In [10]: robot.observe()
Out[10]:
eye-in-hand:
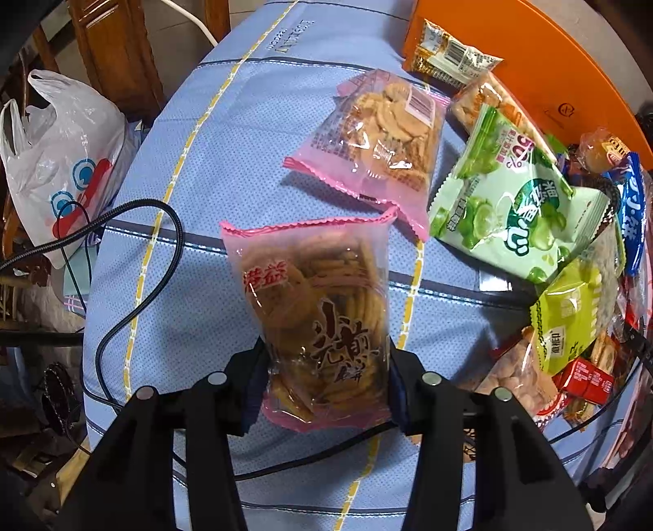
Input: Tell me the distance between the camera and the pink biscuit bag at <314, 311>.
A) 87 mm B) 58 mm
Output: A)
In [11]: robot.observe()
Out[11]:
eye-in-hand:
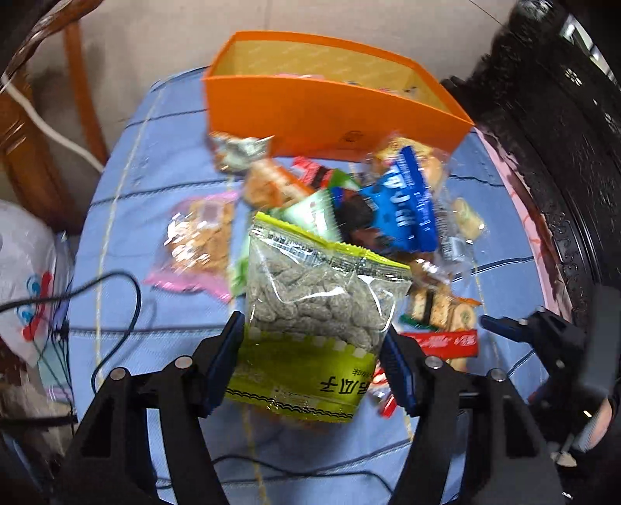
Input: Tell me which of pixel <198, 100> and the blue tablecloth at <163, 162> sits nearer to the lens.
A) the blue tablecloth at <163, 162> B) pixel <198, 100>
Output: A)
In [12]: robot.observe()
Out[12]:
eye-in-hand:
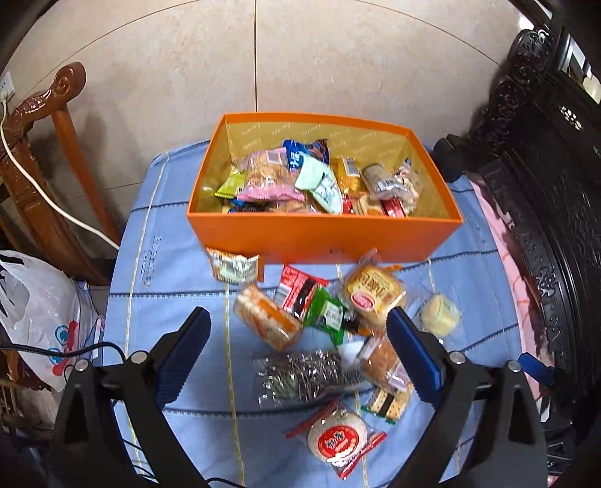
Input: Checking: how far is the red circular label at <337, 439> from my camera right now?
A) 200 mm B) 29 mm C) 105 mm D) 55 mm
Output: A)
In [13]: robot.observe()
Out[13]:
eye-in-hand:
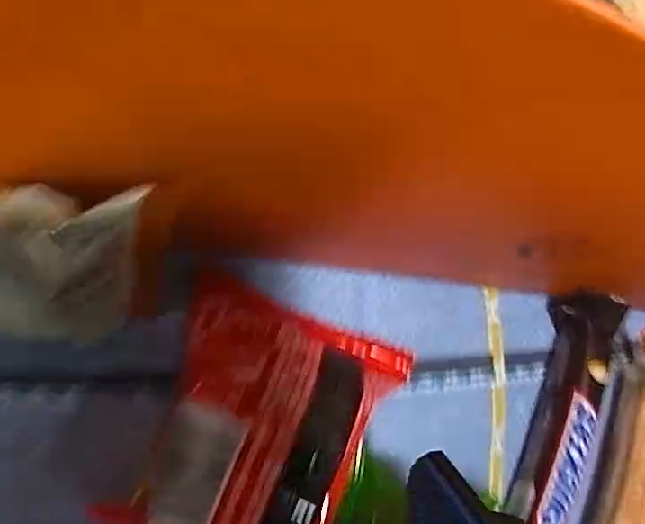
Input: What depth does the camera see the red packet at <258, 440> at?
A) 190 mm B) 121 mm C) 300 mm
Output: B)
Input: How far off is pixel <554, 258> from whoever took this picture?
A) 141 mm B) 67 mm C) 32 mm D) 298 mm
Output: A)
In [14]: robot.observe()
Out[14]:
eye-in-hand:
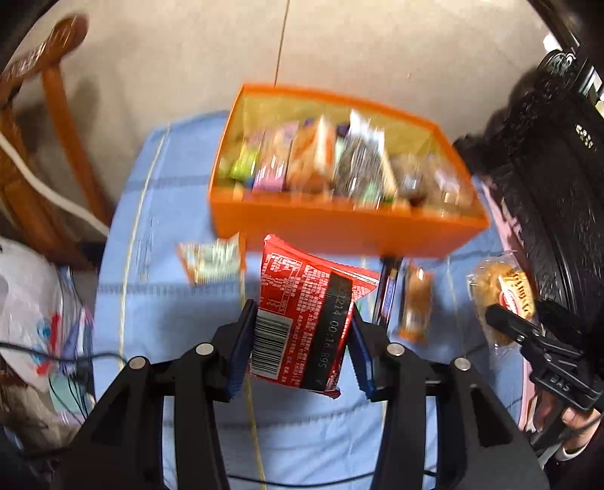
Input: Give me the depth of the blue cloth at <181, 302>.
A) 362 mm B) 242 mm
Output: B)
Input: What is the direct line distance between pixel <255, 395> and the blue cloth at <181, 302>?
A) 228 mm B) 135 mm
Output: B)
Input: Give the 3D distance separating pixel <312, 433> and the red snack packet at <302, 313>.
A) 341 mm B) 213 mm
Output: B)
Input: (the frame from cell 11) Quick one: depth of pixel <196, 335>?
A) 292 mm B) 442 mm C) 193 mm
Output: C)
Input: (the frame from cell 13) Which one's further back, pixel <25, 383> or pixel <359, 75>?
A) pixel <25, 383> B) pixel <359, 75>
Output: A)
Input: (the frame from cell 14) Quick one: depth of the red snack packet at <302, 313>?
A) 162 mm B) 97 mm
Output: B)
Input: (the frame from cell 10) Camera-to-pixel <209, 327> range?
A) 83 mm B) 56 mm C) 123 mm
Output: C)
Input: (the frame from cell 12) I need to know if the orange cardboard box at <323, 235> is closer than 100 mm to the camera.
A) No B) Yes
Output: A)
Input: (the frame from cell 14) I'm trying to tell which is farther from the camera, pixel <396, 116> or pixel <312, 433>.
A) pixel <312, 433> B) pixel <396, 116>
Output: B)
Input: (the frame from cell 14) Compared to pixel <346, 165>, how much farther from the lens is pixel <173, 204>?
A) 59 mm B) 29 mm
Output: A)
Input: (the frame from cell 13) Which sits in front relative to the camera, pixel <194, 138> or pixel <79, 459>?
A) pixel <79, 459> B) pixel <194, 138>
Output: B)
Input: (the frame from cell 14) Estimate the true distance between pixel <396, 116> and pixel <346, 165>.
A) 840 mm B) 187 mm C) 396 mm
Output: B)
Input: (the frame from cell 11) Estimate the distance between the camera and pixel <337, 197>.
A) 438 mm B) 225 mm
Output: B)
